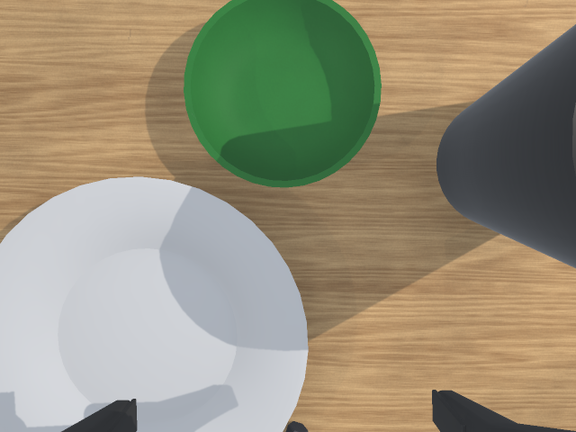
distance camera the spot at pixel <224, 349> ~0.202 metres
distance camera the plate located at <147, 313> ~0.200 metres
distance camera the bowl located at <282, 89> ~0.193 metres
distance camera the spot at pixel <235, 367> ~0.201 metres
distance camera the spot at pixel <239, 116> ~0.194 metres
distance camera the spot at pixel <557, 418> ~0.211 metres
